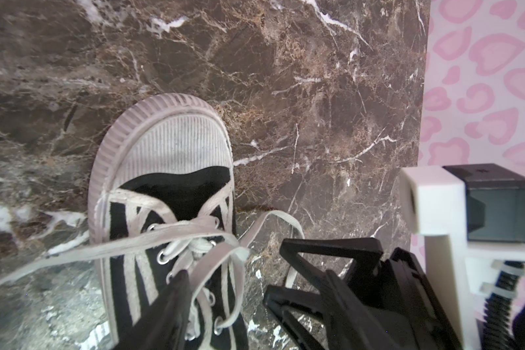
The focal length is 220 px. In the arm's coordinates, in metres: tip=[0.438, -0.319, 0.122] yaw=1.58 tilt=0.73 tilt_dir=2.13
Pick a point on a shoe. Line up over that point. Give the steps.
Shoe: pixel (160, 195)
Where the gripper would land: (213, 250)
Error right in the image: about -0.016 m
Error up in the image: about 0.023 m
Image right, in the arm's axes = (cos(yaw), sin(yaw)) = (cos(1.58), sin(1.58)) = (-0.009, 1.000)
Image up, in the arm's axes = (-sin(yaw), cos(yaw)) = (-1.000, -0.009)
Move = error right * image right + error up * image up = -0.016 * (-0.009, 1.000) + 0.023 * (-1.000, -0.009) = (-0.023, -0.016) m
New position = tip + move = (0.438, -0.319) + (-0.023, -0.016) = (0.415, -0.335) m
Distance to move = sqrt((-0.023)^2 + (-0.016)^2) = 0.028 m
Already lined up (within 0.02 m)? 0.028 >= 0.02, so no
